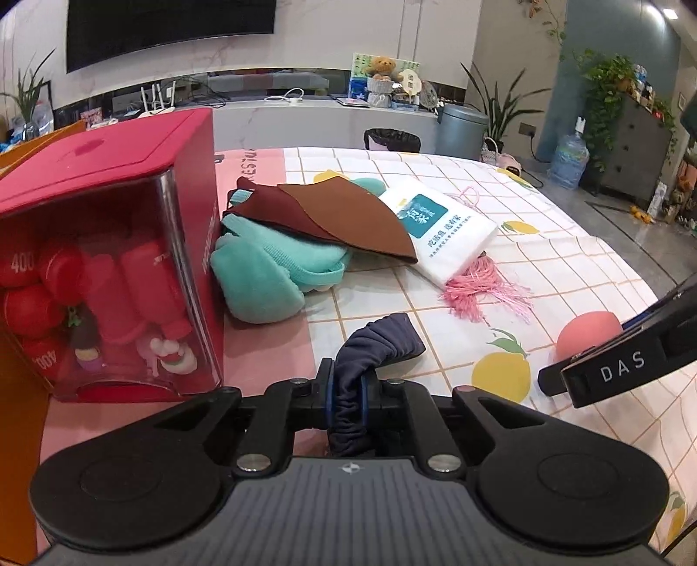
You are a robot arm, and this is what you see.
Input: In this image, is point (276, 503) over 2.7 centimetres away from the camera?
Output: yes
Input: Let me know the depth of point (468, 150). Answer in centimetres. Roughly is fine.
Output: 143 centimetres
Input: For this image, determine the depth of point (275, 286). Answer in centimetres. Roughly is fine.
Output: 16 centimetres
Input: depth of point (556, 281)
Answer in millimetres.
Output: 255 millimetres
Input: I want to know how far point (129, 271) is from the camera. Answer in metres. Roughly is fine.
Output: 0.10 metres
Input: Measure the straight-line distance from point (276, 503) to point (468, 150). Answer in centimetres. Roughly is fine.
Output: 167 centimetres
